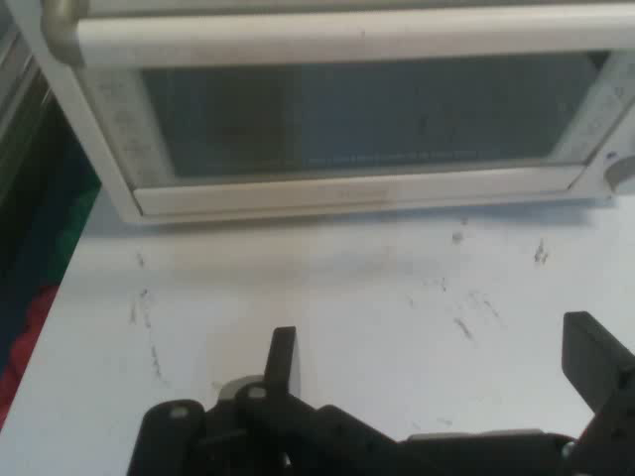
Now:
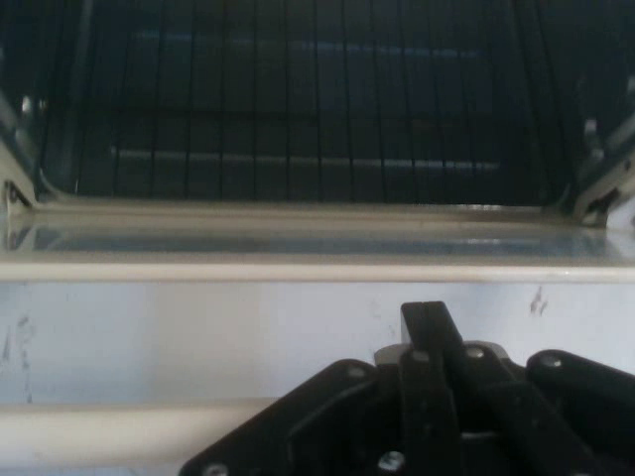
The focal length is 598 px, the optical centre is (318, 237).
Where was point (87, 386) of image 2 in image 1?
[195, 334]
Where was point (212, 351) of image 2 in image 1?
[286, 305]
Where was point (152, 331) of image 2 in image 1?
[239, 293]
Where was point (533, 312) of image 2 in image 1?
[537, 262]
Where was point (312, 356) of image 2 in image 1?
[362, 304]
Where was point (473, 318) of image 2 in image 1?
[489, 269]
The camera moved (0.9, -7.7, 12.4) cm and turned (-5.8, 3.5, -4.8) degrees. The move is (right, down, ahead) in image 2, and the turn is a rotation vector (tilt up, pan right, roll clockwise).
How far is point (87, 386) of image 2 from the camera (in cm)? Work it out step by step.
In image 1: (195, 334)
Lens distortion: small
Without the rotation = (195, 334) rotated by (5.8, -3.5, 4.8) degrees = (153, 262)
Shift in y = 262 - 386 = -124 px
Pixels from centre = 262 - 237 = 25 px
Depth = (focal length × move down - pixels from centre × move ahead) / shift = (598 × (-7.7) - 25 × 12.4) / (-124) = (-4604.6 - 310) / (-124) = -4914.6 / (-124) = 39.6 cm
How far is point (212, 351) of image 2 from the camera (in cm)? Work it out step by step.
In image 1: (286, 305)
Lens distortion: small
Without the rotation = (286, 305) rotated by (5.8, -3.5, 4.8) degrees = (246, 240)
Shift in y = 240 - 351 = -111 px
Pixels from centre = 240 - 237 = 3 px
Depth = (focal length × move down - pixels from centre × move ahead) / shift = (598 × (-7.7) - 3 × 12.4) / (-111) = (-4604.6 - 37.2) / (-111) = -4641.8 / (-111) = 41.8 cm
